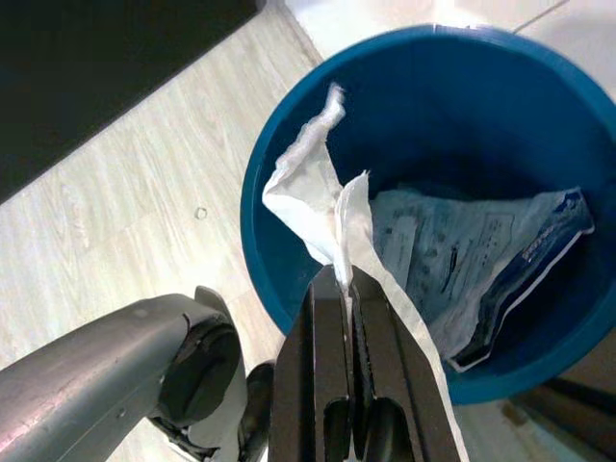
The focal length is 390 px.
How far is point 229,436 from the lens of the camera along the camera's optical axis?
0.38m

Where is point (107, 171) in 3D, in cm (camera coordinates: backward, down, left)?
(-76.8, -10.9, 39.7)

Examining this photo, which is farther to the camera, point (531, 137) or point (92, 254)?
point (92, 254)

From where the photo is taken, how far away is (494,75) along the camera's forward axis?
0.32 m

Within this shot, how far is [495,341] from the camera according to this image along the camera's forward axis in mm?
301

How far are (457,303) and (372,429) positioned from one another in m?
0.38

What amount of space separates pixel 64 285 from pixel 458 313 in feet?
2.27

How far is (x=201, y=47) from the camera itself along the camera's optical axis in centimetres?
75.7

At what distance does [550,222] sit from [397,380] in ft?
1.03

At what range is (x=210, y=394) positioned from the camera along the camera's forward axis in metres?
0.30

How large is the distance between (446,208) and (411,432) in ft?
1.52

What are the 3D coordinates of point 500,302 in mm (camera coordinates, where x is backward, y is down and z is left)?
(-306, 59, -150)

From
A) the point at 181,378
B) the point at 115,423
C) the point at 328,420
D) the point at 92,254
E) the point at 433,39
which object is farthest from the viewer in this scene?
the point at 92,254

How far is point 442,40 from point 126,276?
622 mm

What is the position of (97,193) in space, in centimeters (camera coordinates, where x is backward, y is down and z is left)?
(-76.1, -6.5, 41.2)

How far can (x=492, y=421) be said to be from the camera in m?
0.49

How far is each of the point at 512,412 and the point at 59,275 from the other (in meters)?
0.78

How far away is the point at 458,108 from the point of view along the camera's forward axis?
37.9cm

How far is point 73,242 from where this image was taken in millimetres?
748

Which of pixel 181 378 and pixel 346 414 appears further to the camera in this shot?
pixel 181 378

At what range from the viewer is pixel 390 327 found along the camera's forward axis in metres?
0.08

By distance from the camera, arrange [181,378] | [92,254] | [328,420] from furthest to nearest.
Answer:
[92,254]
[181,378]
[328,420]
